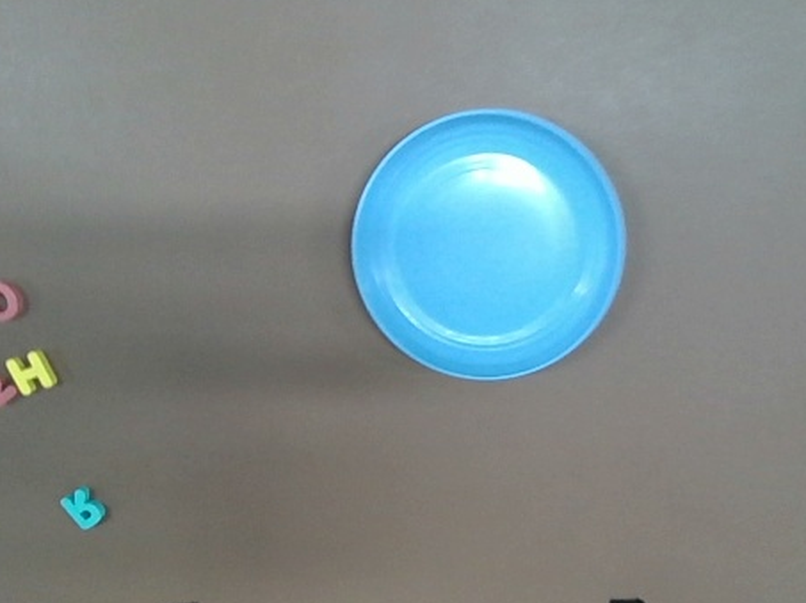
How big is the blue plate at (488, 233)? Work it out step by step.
Real size ≈ 19.9 cm
Edge pixels: (353, 245), (625, 245)
Apparent size = 625 − 353 = 272 px
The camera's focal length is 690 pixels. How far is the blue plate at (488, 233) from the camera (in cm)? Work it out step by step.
Distance = focal length × real size / apparent size = 690 × 19.9 / 272 = 50.5 cm
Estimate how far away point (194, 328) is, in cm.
55.1
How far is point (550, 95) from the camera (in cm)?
49.3
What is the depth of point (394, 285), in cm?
52.8
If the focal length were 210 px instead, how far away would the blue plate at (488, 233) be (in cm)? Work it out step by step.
Distance = focal length × real size / apparent size = 210 × 19.9 / 272 = 15.4 cm
